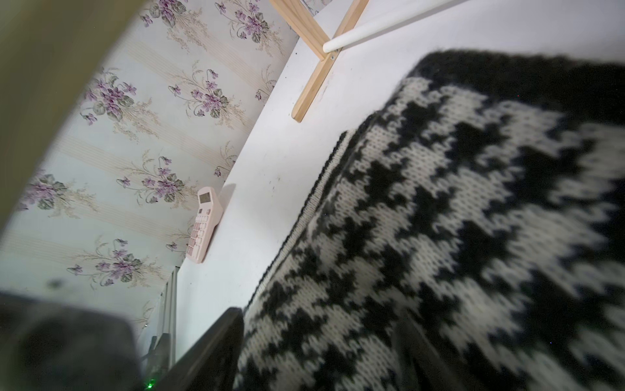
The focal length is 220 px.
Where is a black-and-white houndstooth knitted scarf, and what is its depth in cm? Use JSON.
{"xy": [461, 220], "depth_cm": 7.7}
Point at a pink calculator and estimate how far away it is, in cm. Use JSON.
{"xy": [209, 213], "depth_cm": 44.5}
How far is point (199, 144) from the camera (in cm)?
56.8
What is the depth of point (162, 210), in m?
0.555
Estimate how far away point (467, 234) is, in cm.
7.5
